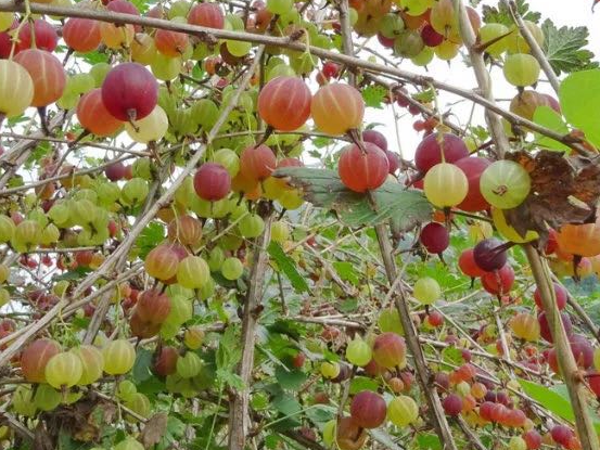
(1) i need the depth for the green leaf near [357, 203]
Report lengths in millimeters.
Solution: The green leaf near [357, 203] sits about 201 mm away.
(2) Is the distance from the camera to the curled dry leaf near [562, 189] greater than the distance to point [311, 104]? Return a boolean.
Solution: false
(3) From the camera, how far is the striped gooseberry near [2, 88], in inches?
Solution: About 7.1 in.
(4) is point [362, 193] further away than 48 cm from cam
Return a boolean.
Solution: false
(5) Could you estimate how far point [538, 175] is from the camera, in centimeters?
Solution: Maybe 16.5 cm.
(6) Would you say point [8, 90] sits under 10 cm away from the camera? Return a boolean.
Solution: false
